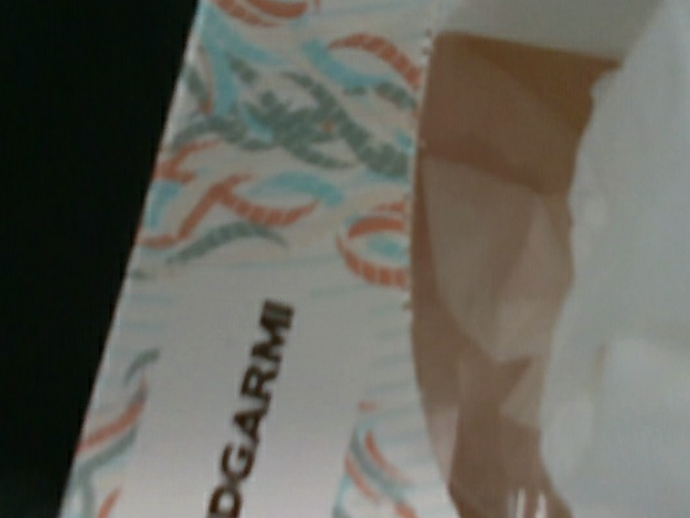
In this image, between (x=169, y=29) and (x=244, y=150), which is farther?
(x=169, y=29)

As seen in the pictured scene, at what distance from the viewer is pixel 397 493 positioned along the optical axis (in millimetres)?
88

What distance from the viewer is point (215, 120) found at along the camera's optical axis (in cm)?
9.0

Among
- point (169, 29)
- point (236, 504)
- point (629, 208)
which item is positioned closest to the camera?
point (629, 208)

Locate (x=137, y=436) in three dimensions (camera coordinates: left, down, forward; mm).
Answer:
(23, 20, 89)

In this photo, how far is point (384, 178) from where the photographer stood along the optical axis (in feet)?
0.294

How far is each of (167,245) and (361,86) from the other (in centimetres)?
2.8

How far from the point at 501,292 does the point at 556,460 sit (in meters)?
0.044

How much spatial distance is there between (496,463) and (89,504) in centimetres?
4.7

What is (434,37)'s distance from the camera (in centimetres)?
9.0

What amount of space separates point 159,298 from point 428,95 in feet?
0.126

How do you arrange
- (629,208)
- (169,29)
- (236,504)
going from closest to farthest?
(629,208) → (236,504) → (169,29)

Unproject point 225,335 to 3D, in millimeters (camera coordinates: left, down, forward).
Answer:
(14, 9, 89)

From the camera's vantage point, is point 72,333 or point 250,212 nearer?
point 250,212

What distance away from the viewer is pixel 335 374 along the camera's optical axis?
0.089 meters

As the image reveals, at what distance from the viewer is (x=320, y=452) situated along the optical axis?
88mm

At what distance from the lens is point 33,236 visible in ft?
0.603

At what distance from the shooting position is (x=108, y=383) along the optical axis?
0.293ft

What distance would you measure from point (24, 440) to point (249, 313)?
11.9cm

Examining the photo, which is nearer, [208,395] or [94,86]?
[208,395]

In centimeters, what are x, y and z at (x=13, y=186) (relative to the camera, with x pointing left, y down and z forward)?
(7.7, -1.7, 18.4)

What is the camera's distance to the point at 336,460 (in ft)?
0.289

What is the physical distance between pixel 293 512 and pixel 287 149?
41 millimetres
